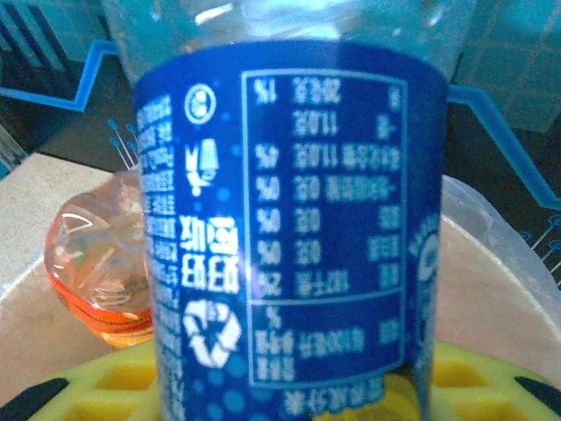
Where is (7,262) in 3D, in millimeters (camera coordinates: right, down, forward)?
(-438, 78, 542)

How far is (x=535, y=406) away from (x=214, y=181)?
61mm

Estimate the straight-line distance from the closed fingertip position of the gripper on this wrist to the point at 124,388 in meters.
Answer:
0.041

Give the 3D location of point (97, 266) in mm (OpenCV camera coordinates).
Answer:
(-60, 17, 111)

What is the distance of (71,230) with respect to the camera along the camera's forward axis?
0.376 feet

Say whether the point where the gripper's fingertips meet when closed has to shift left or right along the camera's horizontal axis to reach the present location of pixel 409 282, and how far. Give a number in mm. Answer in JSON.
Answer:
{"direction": "right", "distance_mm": 18}

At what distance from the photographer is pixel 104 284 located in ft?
0.359

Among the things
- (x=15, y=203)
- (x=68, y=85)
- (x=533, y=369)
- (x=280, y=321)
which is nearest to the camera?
(x=280, y=321)

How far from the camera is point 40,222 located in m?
0.589

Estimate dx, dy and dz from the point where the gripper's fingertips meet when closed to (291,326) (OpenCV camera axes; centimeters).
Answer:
(0.0, -2.0, -4.7)

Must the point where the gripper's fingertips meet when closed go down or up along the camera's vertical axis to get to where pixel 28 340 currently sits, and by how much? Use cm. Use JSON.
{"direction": "down", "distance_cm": 3.0}

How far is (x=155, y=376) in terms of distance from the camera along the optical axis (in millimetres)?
70

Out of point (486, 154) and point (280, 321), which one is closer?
point (280, 321)

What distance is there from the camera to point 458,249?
170 mm

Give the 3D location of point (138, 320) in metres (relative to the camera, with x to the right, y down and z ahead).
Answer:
(-0.049, 0.037, 0.117)

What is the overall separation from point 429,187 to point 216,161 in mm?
34

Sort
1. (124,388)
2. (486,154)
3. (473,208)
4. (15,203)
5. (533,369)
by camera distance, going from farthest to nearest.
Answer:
(15,203)
(486,154)
(473,208)
(533,369)
(124,388)

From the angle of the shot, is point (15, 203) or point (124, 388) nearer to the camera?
point (124, 388)

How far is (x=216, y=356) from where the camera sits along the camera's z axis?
48 millimetres

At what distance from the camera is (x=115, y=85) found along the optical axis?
467mm

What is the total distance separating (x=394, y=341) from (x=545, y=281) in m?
0.138

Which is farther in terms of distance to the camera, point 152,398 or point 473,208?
point 473,208

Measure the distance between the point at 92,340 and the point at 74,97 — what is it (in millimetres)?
462

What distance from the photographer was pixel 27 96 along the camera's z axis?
1.864ft

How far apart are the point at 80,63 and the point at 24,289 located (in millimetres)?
406

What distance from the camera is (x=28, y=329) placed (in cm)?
17.3

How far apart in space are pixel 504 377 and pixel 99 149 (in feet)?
2.215
